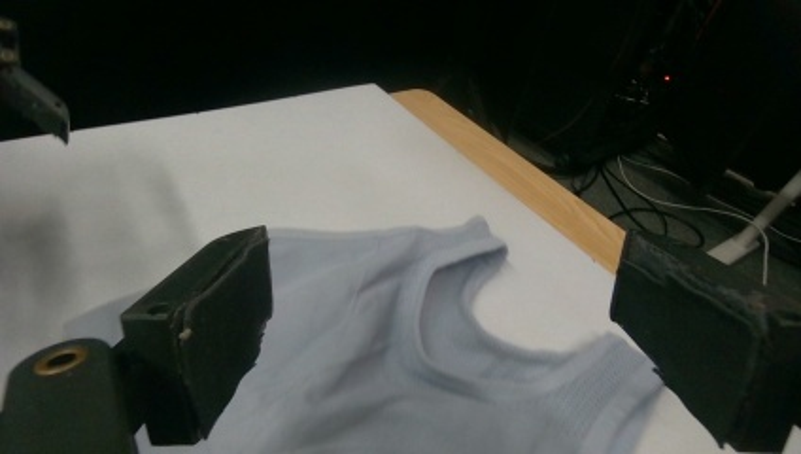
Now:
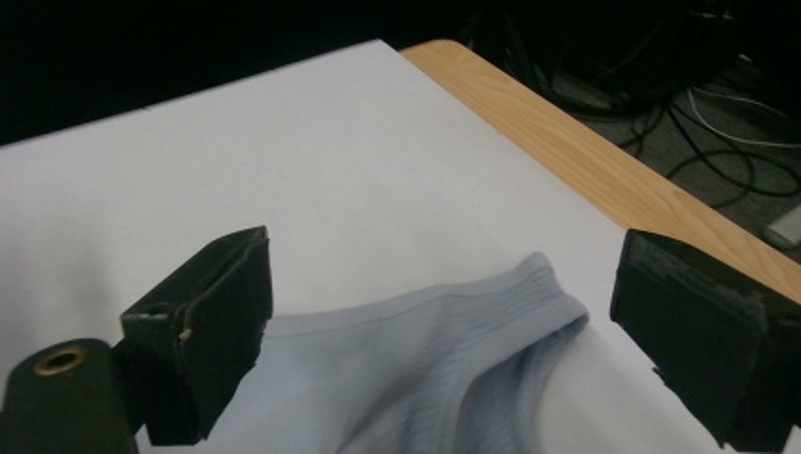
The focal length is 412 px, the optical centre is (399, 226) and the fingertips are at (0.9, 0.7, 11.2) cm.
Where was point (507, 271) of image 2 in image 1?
[457, 226]
